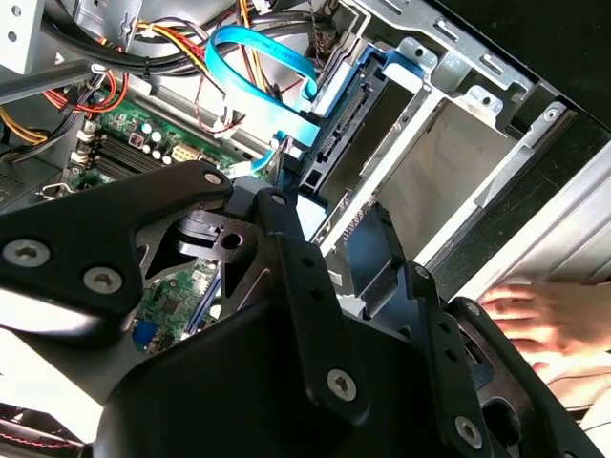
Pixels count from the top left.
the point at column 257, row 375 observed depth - 2.6 in
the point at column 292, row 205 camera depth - 4.7 in
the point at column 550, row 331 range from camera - 14.2 in
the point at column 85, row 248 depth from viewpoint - 2.7 in
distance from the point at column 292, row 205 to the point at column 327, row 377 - 2.5 in
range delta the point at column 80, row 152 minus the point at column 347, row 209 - 4.5 in
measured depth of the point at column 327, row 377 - 2.6 in
